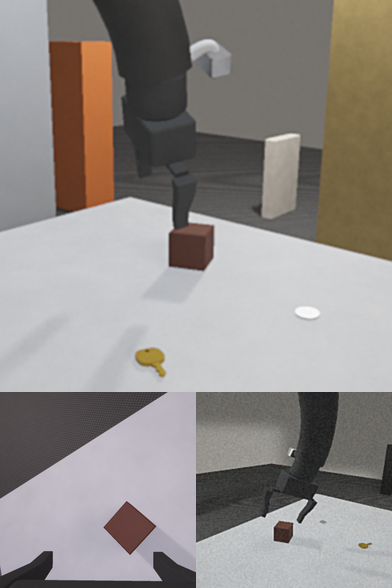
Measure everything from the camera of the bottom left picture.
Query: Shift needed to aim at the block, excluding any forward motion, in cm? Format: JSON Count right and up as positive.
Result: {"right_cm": 3.3, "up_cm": 2.6}
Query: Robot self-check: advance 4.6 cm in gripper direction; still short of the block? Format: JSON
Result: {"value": false}
